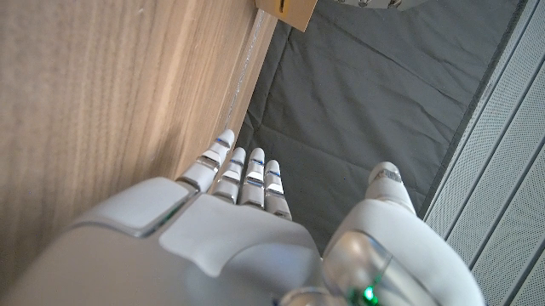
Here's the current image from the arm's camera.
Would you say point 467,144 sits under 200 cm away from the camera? Yes.
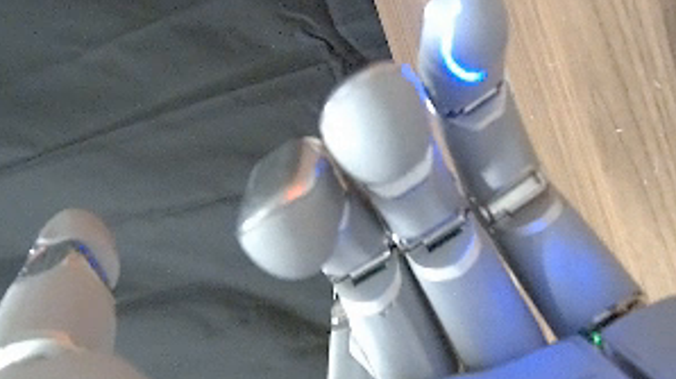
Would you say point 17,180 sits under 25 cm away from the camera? No.
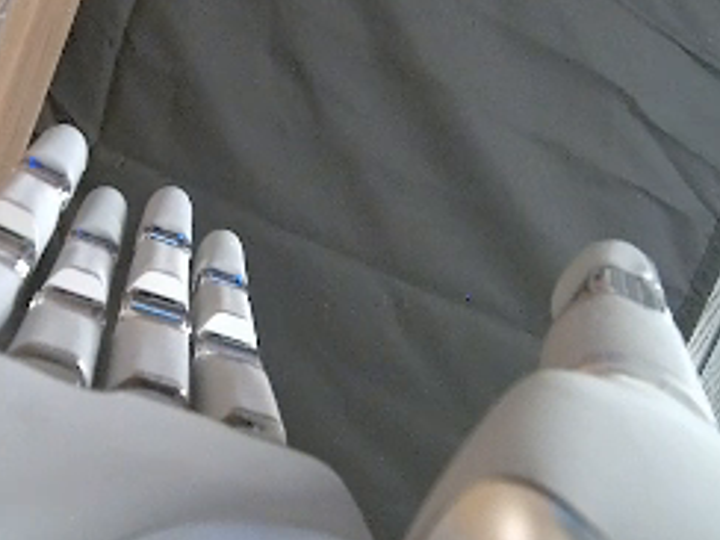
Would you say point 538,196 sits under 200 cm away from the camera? Yes.
